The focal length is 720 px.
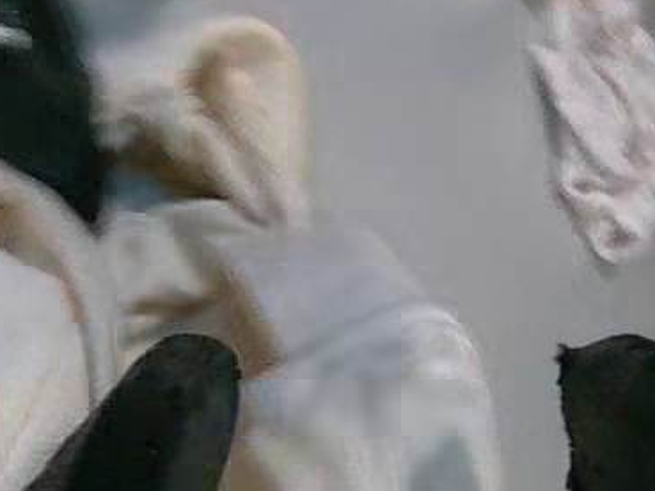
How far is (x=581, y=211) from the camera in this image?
549 millimetres

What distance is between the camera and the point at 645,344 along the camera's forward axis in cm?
9.2

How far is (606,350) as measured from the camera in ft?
0.314

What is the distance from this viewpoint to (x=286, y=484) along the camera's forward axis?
0.106 metres

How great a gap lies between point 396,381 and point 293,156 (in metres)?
0.092

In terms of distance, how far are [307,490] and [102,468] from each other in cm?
4.5

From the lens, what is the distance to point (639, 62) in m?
0.581

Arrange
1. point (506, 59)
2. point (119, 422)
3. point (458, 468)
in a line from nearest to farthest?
1. point (119, 422)
2. point (458, 468)
3. point (506, 59)

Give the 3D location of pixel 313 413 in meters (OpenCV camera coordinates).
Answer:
(-0.002, 0.027, 0.113)

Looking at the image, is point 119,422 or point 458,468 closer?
point 119,422

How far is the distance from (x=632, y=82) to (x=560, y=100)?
0.254 ft

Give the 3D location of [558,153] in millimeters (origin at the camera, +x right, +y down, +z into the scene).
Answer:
(177, -71, 549)

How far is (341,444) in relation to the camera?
0.114 m

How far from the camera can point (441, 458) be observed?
4.83 inches

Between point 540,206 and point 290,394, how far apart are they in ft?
1.382

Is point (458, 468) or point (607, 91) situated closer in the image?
point (458, 468)

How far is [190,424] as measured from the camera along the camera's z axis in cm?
7.9

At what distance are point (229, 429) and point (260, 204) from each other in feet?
0.295

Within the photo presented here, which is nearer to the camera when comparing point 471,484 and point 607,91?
point 471,484

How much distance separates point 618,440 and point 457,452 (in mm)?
46

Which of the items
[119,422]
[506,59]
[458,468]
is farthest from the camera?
[506,59]

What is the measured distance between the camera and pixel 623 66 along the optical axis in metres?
0.569

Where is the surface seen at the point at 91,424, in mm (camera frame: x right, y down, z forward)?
(-26, 20, 78)
